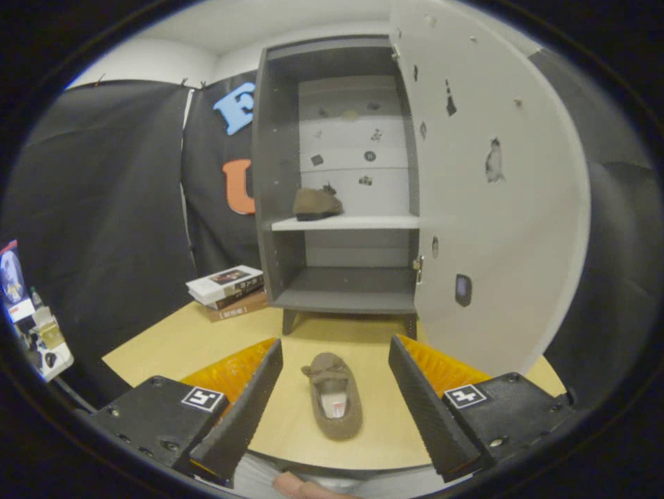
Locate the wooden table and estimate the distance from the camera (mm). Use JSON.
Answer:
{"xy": [189, 341], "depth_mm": 525}

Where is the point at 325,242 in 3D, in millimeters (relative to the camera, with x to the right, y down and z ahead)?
(-21, -28, 755)

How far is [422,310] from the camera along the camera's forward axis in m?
0.403

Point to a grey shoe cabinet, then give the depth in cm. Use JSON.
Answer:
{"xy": [276, 172], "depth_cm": 54.1}

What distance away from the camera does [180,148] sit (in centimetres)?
91.8

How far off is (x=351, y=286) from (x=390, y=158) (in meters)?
0.463

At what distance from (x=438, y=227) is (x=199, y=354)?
0.649m

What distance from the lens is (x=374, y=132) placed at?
64.1 cm

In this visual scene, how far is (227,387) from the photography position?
0.078 meters

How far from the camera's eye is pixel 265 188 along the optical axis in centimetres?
49.2

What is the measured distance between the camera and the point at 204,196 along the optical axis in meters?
0.982

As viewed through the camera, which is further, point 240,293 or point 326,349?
point 240,293

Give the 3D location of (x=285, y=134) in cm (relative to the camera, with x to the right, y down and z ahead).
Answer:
(-13.3, -38.0, 57.5)

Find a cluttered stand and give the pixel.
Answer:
(35, 326)

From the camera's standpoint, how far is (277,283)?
550 mm

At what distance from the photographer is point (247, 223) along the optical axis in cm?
100.5

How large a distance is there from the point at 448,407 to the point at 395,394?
1.322 feet

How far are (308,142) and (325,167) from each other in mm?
121

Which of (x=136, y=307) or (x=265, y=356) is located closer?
(x=265, y=356)

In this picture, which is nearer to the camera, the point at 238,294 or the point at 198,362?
the point at 198,362
